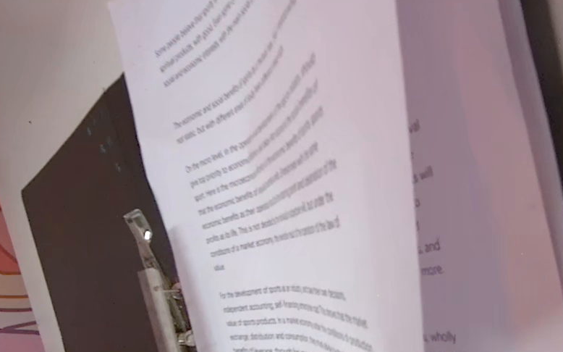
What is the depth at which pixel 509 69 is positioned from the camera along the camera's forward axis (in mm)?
114

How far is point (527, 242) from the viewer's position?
0.112m

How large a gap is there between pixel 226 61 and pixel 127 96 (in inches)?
4.22

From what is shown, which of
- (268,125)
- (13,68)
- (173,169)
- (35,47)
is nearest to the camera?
(268,125)

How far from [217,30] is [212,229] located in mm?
80

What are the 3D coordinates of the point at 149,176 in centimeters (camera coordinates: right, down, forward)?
(-6.4, 0.3, 28.5)

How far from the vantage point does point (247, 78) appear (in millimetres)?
199

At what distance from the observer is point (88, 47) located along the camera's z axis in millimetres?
338

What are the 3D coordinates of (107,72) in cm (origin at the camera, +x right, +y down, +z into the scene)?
(-9.0, -5.1, 32.1)

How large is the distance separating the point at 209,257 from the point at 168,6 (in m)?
0.105

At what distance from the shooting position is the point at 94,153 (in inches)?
14.03

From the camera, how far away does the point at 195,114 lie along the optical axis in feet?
0.780

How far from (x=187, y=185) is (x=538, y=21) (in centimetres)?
18.1

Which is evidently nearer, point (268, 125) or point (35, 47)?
point (268, 125)

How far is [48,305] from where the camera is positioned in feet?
1.729

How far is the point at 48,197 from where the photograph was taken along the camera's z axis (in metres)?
0.450

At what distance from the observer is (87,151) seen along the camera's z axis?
365mm

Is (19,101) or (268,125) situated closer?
(268,125)

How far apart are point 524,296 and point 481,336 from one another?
0.059ft

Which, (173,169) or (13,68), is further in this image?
(13,68)

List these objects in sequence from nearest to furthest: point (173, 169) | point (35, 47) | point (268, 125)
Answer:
1. point (268, 125)
2. point (173, 169)
3. point (35, 47)

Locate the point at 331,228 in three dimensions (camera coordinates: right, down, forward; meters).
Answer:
(0.017, 0.017, 0.165)

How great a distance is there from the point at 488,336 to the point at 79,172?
323 mm
